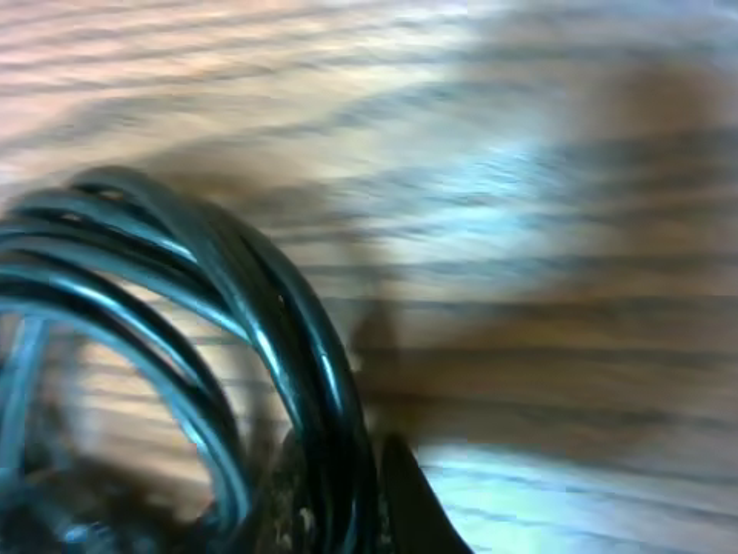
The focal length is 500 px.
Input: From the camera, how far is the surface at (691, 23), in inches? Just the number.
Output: 2.8
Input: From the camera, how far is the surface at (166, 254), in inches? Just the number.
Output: 3.7
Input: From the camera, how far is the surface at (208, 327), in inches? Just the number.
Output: 4.5
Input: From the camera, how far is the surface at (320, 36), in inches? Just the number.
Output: 3.5
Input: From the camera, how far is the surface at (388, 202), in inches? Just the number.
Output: 3.6
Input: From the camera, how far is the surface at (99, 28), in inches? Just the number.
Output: 4.2
